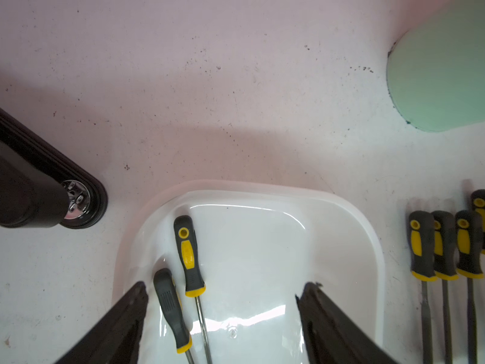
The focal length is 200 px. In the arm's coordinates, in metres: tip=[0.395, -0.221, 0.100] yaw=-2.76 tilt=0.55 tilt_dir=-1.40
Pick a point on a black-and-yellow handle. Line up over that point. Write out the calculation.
Black-and-yellow handle: pixel (186, 241)
Going straight down, the gripper lands at: (210, 246)
Offset right in the picture ≈ -0.020 m
Offset up in the picture ≈ 0.008 m
Picture right, in the arm's axes = (cos(yaw), sin(yaw)) = (cos(-2.76), sin(-2.76)) = (-0.928, -0.372)
Picture up, in the arm's axes = (-sin(yaw), cos(yaw)) = (0.372, -0.928)
Move = offset right · picture right + offset up · picture up = -0.020 · (-0.928, -0.372) + 0.008 · (0.372, -0.928) = (0.022, 0.000) m
New position = tip + move = (0.395, -0.221) + (0.022, 0.000) = (0.417, -0.221) m
Distance to move = √(0.022² + 0.000²) = 0.022 m
Already lined up (within 0.02 m)? 0.022 ≥ 0.02, so no
